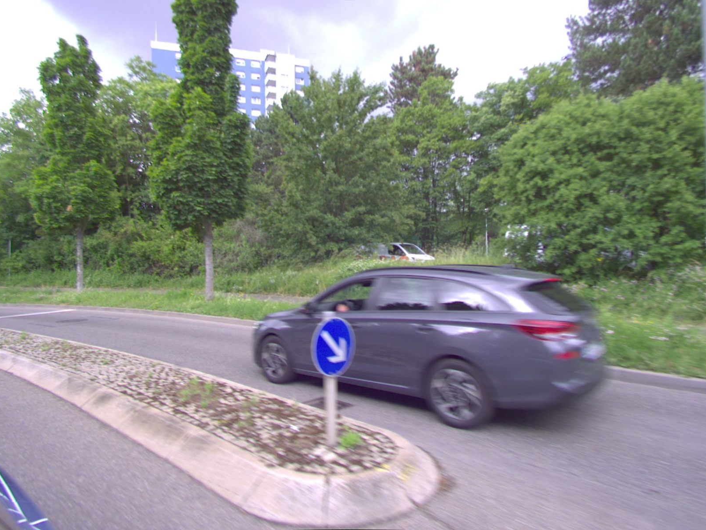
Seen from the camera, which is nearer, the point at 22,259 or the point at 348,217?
the point at 348,217

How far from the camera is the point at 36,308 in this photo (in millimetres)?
18662

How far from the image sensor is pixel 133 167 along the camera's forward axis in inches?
1167

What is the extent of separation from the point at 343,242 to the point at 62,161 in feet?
44.8

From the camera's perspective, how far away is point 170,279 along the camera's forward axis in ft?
81.9

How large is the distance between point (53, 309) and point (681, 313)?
2054 centimetres

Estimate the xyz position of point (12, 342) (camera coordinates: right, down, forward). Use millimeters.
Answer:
(-6277, 1394, 8098)

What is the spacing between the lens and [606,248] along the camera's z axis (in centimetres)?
1067

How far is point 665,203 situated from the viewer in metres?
10.6

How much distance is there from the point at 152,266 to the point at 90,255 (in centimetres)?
659

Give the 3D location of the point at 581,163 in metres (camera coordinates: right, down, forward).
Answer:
(6.02, -2.61, 11.60)

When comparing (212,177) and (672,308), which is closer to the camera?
(672,308)

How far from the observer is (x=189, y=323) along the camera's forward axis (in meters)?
12.0

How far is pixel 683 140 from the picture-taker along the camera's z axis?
393 inches

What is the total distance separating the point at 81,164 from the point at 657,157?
23.2 meters

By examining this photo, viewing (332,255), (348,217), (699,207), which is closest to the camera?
(699,207)

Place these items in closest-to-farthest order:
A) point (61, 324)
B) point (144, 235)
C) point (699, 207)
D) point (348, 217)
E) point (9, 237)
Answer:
point (699, 207) < point (61, 324) < point (348, 217) < point (144, 235) < point (9, 237)

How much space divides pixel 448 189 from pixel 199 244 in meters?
16.7

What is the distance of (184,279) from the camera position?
24223 mm

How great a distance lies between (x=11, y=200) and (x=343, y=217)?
2974 centimetres

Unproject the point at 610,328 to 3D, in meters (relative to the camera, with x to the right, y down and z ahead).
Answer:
(1.91, 0.46, 3.26)

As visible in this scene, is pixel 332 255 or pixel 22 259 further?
pixel 22 259

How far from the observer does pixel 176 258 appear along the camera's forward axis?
2437cm
